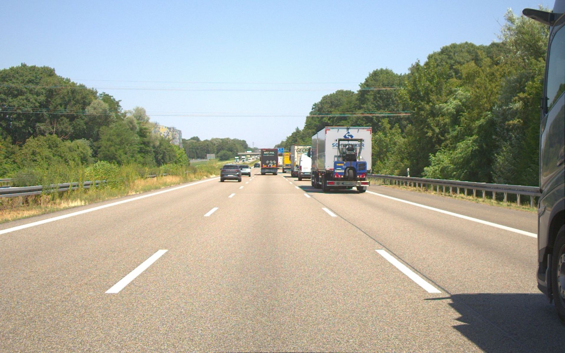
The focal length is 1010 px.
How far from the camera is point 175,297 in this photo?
1161 cm

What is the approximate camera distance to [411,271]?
47.6ft

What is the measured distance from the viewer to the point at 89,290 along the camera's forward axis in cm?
1216

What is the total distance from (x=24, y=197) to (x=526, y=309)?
26.1 meters

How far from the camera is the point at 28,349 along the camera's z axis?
27.3 ft

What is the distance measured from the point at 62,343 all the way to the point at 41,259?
7.70 meters

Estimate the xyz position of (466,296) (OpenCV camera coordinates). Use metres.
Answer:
(2.19, 1.44, 11.86)

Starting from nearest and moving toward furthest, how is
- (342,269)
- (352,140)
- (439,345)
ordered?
1. (439,345)
2. (342,269)
3. (352,140)

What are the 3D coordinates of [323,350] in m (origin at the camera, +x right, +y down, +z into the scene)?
(0.35, 1.45, 8.27)

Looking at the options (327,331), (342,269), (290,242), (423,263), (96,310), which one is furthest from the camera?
(290,242)

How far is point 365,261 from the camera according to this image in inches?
628

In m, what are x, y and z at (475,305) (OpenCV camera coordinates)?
(2.14, 1.45, 11.07)

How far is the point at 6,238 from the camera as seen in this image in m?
20.3

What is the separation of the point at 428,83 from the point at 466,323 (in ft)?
215

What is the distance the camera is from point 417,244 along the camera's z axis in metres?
19.3

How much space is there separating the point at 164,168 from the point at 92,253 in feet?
190

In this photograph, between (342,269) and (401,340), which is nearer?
(401,340)

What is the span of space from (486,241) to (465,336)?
38.0 feet

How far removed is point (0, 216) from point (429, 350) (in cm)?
2136

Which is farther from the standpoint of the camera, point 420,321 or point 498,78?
point 498,78

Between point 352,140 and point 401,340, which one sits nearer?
point 401,340

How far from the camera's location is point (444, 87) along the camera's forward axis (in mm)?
75093

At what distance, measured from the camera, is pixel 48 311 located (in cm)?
1047
